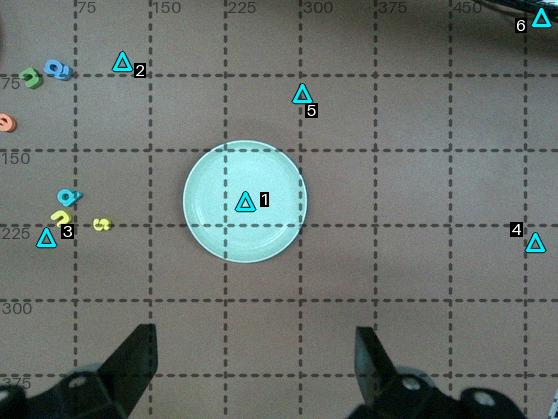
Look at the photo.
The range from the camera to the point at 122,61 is 20 inches.
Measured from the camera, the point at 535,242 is 25 inches away.
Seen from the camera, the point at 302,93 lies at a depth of 22 inches.
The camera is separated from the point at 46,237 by 21 inches.
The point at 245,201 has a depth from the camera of 22 inches.
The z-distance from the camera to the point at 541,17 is 22 inches.
